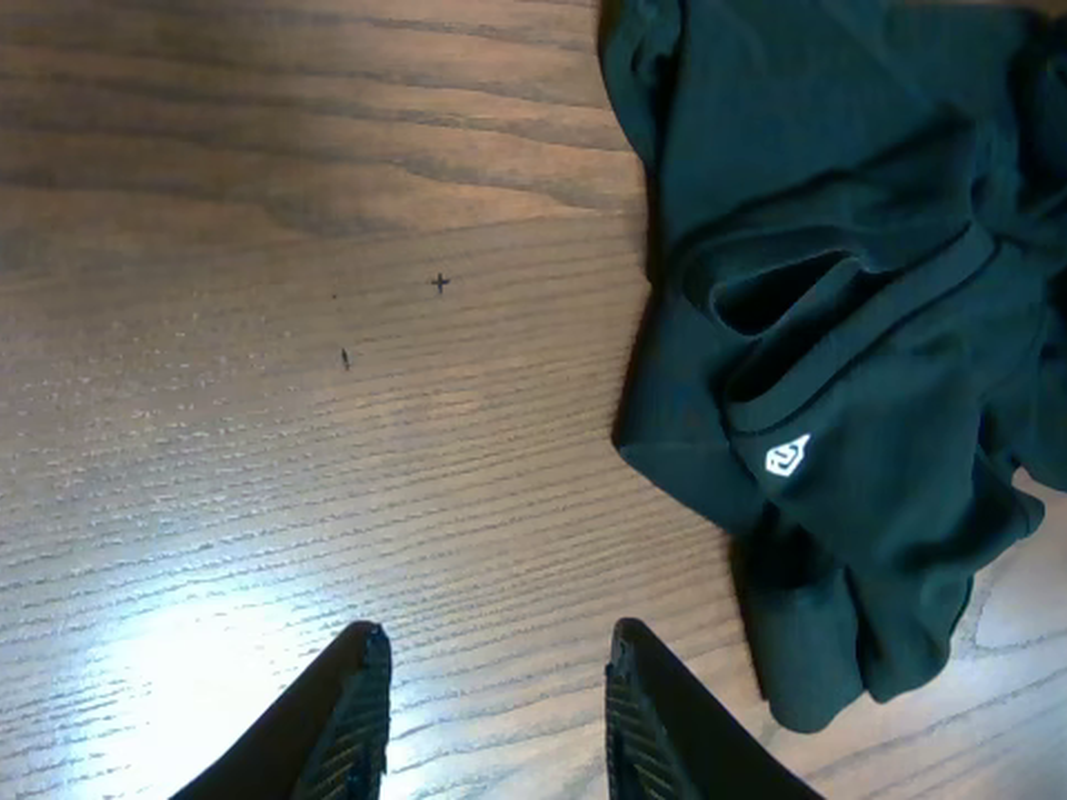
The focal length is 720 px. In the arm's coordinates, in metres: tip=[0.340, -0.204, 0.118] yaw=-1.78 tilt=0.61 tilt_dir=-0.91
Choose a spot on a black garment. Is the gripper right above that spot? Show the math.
Black garment: at (914, 336)
Spot straight below the gripper: (298, 513)
Offset right in the picture ≈ 0.213 m
Offset up in the picture ≈ 0.058 m
Picture right, in the arm's axes = (cos(yaw), sin(yaw)) = (cos(-1.78), sin(-1.78)) = (-0.208, -0.978)
Picture up, in the arm's axes = (-sin(yaw), cos(yaw)) = (0.978, -0.208)
Move = offset right · picture right + offset up · picture up = 0.213 · (-0.208, -0.978) + 0.058 · (0.978, -0.208) = (0.012, -0.220) m
Target = tip + move = (0.340, -0.204) + (0.012, -0.220) = (0.352, -0.424) m
Distance to move = √(0.012² + (-0.220)²) = 0.220 m
Lined up (within 0.02 m)? 0.220 ≥ 0.02, so no
